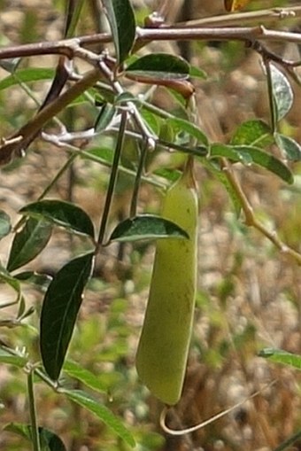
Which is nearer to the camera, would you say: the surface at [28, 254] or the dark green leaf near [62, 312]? Closer: the dark green leaf near [62, 312]
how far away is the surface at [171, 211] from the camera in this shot It's about 0.286 meters away.
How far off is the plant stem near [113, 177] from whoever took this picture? It's roughly 0.270 meters from the lens.
